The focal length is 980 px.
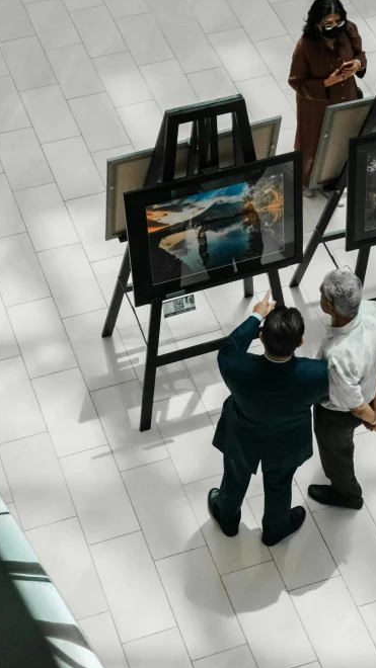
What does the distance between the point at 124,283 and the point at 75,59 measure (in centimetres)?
276

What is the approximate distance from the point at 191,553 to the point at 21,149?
316cm

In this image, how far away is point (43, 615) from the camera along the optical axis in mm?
3121

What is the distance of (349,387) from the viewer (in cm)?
416

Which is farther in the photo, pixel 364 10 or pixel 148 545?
pixel 364 10

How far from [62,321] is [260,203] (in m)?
1.60

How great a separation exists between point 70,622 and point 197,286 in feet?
6.95

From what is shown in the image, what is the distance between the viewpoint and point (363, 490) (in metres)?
5.08

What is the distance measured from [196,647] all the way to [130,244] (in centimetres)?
188

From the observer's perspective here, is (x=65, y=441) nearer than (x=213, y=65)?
Yes

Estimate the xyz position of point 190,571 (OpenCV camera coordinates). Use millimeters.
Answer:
(10, 1154, 4780)

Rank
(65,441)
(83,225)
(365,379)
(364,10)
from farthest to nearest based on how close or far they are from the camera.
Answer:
(364,10), (83,225), (65,441), (365,379)

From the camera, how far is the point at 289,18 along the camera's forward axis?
7.53 m

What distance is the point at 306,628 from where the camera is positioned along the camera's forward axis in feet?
15.1

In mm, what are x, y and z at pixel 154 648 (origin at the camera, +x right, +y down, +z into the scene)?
(-154, 1451, 4538)

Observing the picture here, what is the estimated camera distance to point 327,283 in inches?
159

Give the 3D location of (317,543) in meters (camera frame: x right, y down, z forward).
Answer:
(0.64, 1.04, 4.89)

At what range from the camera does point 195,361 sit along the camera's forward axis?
559 centimetres

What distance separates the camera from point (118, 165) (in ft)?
14.8

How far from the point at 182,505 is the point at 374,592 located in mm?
1031

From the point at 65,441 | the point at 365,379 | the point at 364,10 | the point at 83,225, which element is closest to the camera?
the point at 365,379

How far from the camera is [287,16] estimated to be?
755cm

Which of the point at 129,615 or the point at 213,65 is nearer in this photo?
the point at 129,615
